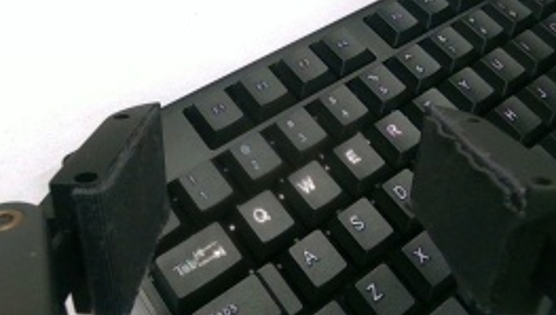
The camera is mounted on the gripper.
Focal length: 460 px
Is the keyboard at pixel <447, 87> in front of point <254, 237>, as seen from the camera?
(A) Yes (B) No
B
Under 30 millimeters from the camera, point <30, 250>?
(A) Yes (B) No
B
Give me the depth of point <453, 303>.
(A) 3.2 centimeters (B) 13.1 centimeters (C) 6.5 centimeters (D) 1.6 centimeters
B
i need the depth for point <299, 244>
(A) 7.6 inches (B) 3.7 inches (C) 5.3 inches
C
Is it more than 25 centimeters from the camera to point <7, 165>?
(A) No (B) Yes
A
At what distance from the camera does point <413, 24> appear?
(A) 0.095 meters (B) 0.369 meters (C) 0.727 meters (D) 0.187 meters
D
